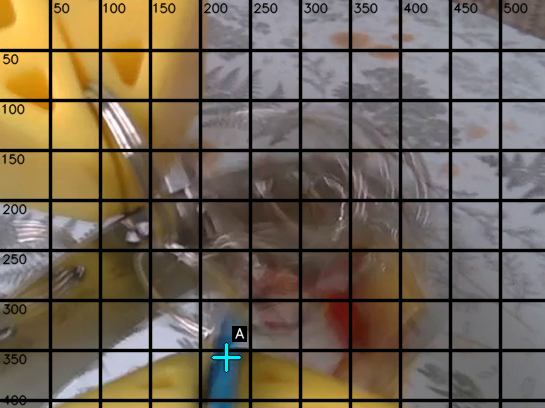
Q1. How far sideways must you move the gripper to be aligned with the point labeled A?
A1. right: 0.002 m

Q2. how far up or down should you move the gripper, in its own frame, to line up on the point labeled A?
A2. up: 0.010 m

